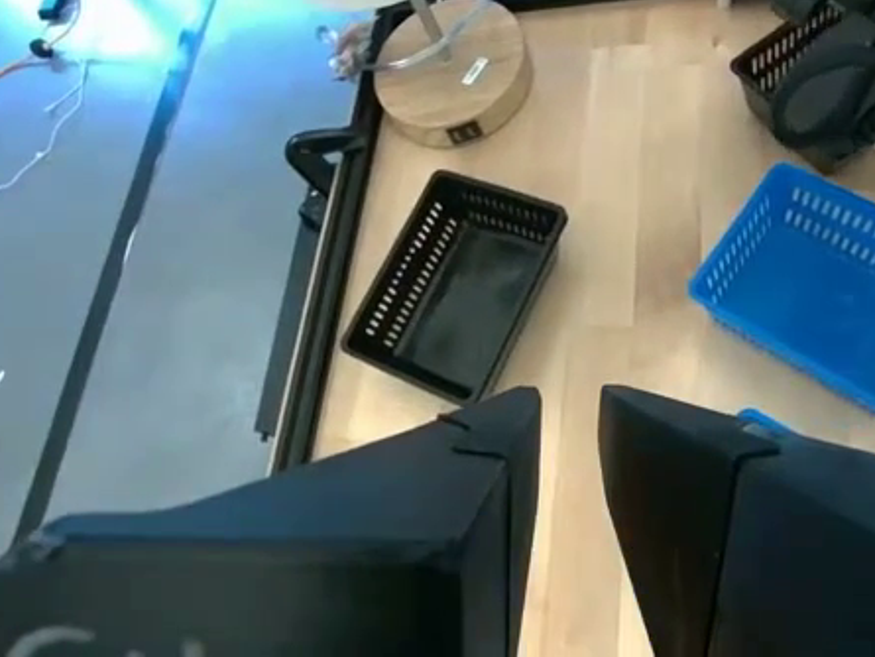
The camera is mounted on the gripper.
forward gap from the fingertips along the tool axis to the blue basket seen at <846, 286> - 32.3 centimeters
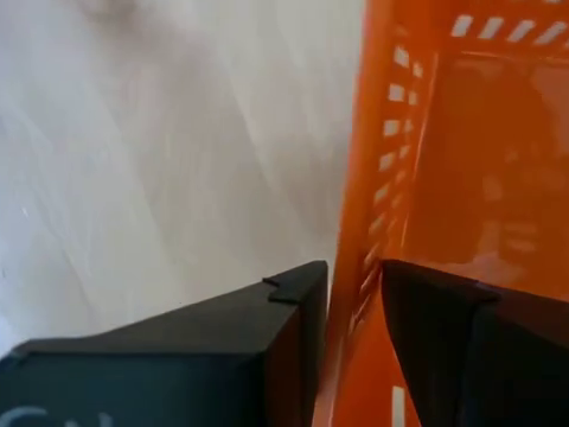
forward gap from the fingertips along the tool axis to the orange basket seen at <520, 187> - 2.3 centimeters
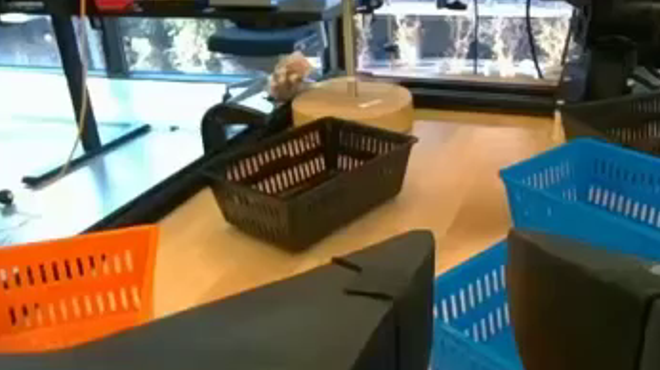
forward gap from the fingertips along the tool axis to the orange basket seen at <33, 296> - 23.2 centimeters
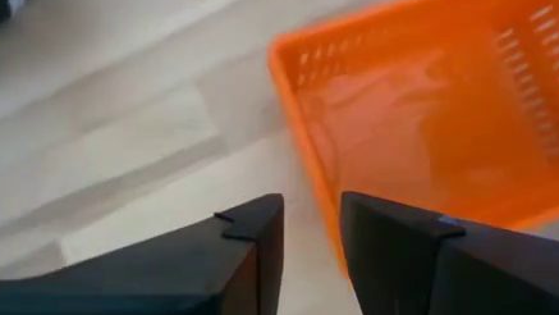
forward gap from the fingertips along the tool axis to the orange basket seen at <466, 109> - 14.4 centimeters
